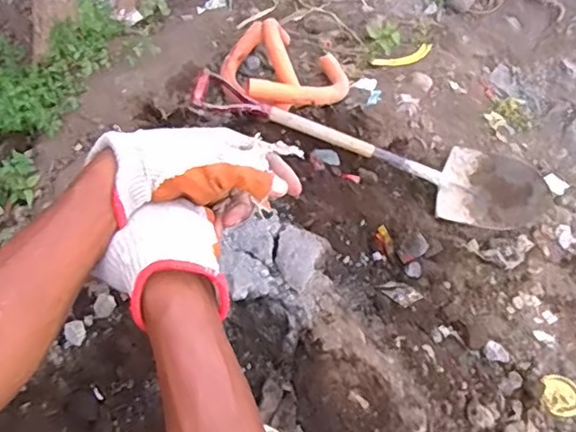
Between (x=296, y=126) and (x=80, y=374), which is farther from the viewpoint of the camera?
(x=296, y=126)

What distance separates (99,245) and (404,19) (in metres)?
1.983

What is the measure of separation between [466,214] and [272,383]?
76.7 cm

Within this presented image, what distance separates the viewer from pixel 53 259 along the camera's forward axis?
39.4 centimetres

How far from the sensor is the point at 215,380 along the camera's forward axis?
0.365m

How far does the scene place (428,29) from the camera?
212.5 centimetres

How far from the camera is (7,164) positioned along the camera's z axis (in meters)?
1.539

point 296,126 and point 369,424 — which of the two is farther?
point 296,126

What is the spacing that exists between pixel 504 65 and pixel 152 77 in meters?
1.238

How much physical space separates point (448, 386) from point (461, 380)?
44 millimetres

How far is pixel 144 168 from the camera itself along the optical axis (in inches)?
16.94

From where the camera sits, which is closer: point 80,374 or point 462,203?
point 80,374

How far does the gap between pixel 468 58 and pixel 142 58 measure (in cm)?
111.7

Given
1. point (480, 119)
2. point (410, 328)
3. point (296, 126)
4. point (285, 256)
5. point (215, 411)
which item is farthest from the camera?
point (480, 119)

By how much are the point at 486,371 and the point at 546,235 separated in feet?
1.666

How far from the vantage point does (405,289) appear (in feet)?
4.701

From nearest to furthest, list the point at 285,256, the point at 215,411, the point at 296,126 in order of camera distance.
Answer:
the point at 215,411
the point at 285,256
the point at 296,126

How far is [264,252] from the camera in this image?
47.54 inches

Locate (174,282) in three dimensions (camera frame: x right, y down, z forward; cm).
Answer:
(-7.7, 4.5, 39.3)

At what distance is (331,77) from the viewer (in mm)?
1886

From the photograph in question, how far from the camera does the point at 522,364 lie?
1450 mm

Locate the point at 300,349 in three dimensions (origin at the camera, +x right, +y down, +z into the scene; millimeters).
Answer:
(24, 270, 1188)

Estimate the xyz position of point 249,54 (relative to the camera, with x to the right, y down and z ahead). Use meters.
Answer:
(-0.124, -0.517, 1.853)
